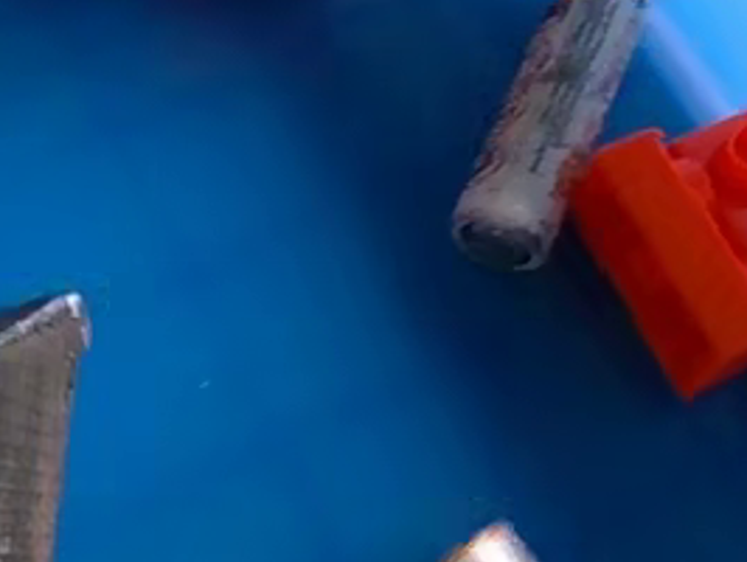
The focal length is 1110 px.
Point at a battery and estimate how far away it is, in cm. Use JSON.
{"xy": [537, 147], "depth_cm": 16.0}
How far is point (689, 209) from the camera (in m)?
0.152
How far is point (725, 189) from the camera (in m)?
0.156
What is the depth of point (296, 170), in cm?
17.3
